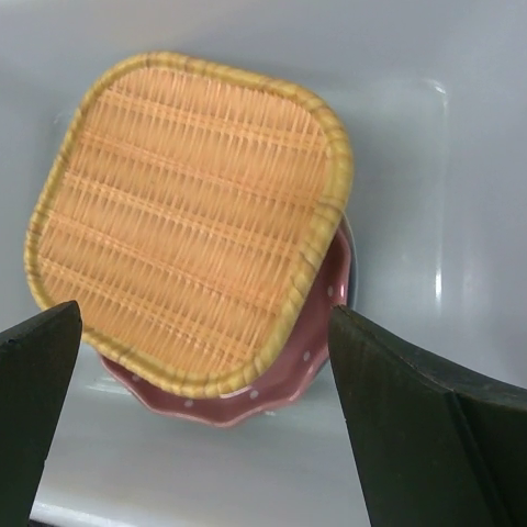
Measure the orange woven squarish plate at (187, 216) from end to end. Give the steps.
True size ≈ 19.7 cm
Edge pixels: (120, 364), (250, 72)
Size in the image = sqrt((250 - 120)^2 + (364 - 72)^2) = 320 px
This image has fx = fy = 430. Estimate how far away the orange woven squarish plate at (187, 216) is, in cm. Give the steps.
Distance from the camera = focal length * true size / size in the image = 430 * 19.7 / 320 = 26.5 cm
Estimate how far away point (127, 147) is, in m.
0.300
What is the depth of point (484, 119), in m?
0.237
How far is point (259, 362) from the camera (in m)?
0.241
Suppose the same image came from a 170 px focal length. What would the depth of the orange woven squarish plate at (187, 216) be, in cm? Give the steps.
Distance from the camera = focal length * true size / size in the image = 170 * 19.7 / 320 = 10.5 cm
